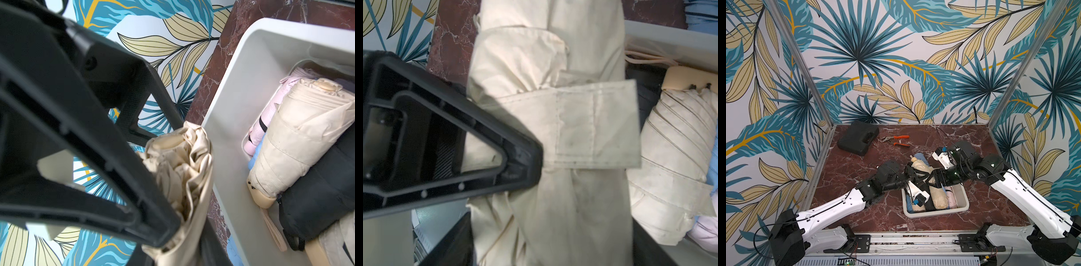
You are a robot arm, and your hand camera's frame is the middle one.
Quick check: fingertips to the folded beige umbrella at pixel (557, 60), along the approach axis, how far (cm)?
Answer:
1.2
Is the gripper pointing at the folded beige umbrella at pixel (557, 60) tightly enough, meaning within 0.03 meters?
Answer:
no
